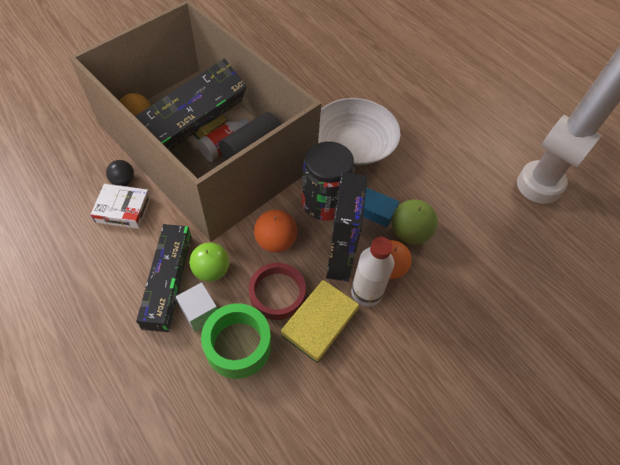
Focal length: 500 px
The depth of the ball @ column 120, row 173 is 0.913 m.
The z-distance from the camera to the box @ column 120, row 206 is 0.896 m.
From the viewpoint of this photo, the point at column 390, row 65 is 1.161 m away.
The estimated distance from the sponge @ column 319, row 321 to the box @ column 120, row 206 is 0.412 m.
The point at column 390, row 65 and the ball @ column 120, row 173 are 0.650 m apart.
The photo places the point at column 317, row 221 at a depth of 0.929 m.
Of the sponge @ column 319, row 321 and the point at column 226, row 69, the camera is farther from the point at column 226, row 69.
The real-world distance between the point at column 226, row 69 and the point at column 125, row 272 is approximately 0.413 m.
